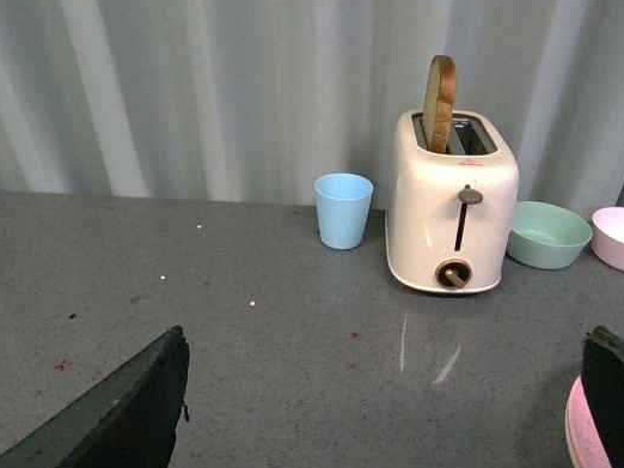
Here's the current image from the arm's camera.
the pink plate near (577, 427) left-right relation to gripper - Right
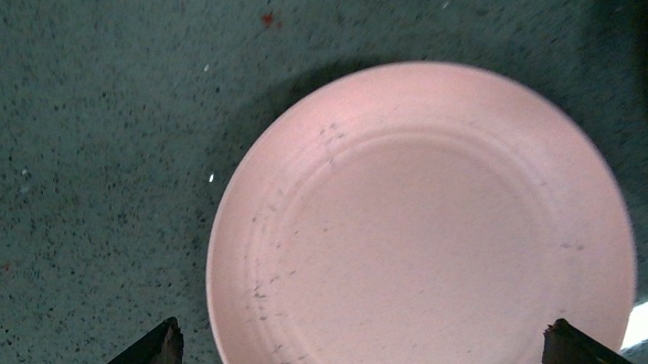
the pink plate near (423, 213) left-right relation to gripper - Right
